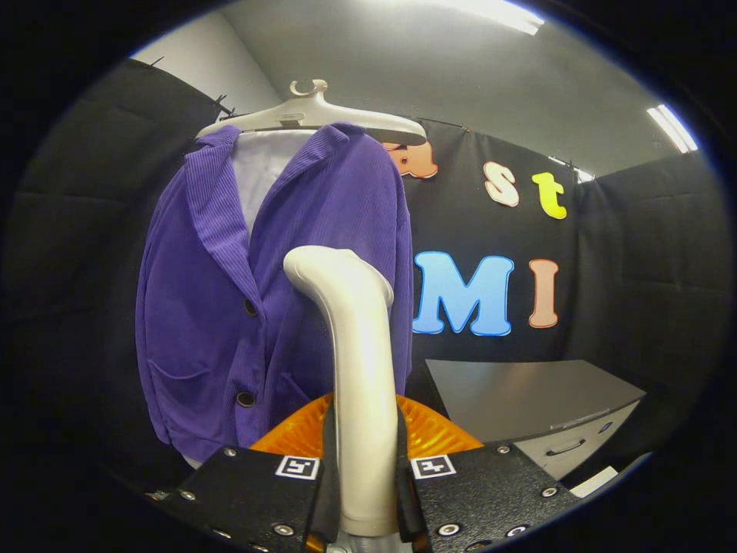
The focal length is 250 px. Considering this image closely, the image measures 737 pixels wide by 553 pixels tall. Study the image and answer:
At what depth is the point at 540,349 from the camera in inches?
30.25

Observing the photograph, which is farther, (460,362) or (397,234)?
(460,362)

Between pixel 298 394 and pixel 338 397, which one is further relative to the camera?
pixel 298 394

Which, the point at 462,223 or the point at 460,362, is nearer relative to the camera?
the point at 460,362

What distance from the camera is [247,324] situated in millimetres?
228

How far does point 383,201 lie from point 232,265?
17.6cm

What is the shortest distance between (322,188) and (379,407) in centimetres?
23.5

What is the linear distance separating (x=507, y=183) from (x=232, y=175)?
99.6 centimetres

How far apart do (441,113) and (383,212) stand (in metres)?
1.253

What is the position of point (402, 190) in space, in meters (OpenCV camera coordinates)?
(0.041, -0.119, 0.283)

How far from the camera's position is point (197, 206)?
0.228m

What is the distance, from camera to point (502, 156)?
34.66 inches

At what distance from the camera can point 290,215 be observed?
0.245 meters

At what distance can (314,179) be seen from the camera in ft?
0.807

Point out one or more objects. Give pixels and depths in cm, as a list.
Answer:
- purple corduroy jacket (226, 307): 23.1 cm
- cream plastic steamer wand (357, 369): 11.0 cm

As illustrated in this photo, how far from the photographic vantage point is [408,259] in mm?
287

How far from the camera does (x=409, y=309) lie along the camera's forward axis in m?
0.294

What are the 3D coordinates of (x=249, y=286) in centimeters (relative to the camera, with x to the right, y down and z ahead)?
(-11.6, 1.1, 22.6)
